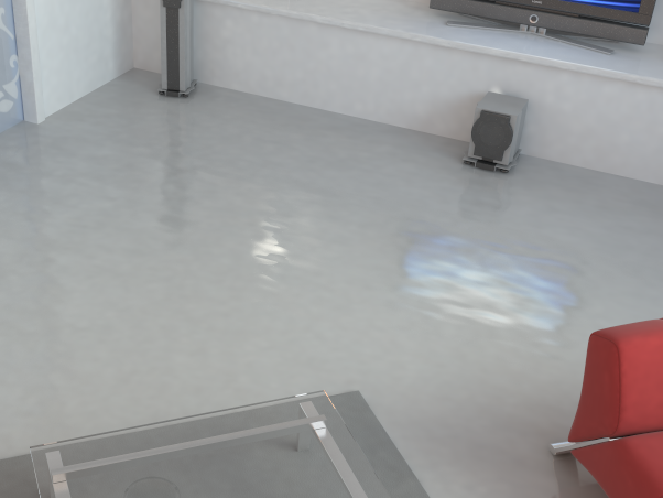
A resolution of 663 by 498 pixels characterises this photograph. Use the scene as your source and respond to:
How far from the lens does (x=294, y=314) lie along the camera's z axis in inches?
181

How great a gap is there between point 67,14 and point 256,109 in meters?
1.37

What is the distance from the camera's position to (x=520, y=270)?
510 cm

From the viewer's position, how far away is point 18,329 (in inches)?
170

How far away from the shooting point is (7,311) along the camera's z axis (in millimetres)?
4438

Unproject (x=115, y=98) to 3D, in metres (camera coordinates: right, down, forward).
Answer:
(-1.49, -1.03, 6.66)

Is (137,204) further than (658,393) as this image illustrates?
Yes

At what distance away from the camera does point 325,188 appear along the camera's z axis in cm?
572

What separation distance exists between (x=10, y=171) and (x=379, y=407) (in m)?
2.84

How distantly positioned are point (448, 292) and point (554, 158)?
1.80 m

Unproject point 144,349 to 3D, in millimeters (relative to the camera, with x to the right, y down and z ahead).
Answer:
(-827, 446, 4269)

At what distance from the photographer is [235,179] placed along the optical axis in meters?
5.75

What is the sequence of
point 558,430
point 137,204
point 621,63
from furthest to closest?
point 621,63 → point 137,204 → point 558,430

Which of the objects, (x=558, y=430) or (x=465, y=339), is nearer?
(x=558, y=430)

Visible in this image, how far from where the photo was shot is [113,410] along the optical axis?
12.8 ft

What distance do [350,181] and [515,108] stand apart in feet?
3.58

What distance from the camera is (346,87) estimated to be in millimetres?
6596

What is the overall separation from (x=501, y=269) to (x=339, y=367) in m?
1.24

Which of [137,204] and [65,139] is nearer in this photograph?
[137,204]

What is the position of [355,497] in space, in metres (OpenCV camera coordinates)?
(0.08, 0.82, 3.20)

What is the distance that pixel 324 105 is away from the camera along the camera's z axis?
672 centimetres

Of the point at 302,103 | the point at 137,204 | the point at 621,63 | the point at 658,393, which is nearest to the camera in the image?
the point at 658,393

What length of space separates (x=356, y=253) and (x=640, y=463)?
2117 mm
